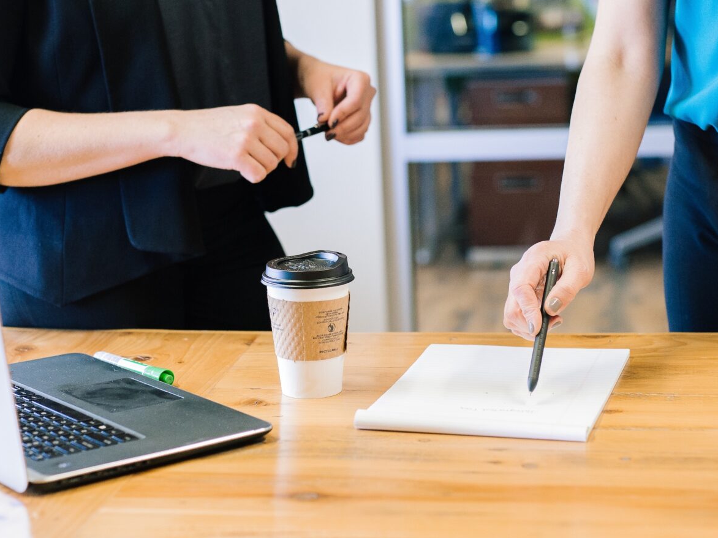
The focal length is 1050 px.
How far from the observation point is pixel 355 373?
1172 millimetres

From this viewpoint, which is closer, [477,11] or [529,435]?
[529,435]

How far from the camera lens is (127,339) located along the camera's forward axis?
53.0 inches

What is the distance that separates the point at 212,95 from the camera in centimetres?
152

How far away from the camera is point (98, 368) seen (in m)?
1.18

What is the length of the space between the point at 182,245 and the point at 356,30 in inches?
61.6

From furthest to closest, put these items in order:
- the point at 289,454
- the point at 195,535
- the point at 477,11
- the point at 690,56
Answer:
the point at 477,11, the point at 690,56, the point at 289,454, the point at 195,535

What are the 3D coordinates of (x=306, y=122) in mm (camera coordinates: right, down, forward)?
(-151, -423, 3022)

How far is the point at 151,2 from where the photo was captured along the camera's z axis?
141cm

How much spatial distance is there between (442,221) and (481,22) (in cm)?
59

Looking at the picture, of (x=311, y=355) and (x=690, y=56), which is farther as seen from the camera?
(x=690, y=56)

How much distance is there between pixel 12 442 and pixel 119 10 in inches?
28.0

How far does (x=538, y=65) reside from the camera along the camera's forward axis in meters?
2.98

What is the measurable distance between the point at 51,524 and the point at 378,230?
214cm

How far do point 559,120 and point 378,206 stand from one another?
58cm

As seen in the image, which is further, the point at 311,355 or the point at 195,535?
the point at 311,355

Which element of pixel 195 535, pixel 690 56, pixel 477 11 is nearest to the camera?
pixel 195 535

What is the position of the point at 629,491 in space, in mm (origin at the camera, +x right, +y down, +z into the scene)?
(215, 177, 831)

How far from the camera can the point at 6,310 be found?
148 cm

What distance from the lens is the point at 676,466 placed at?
877mm

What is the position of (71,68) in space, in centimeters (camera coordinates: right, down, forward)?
(-38, -27, 139)

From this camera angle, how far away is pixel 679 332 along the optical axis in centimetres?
133

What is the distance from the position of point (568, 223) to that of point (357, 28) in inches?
67.7
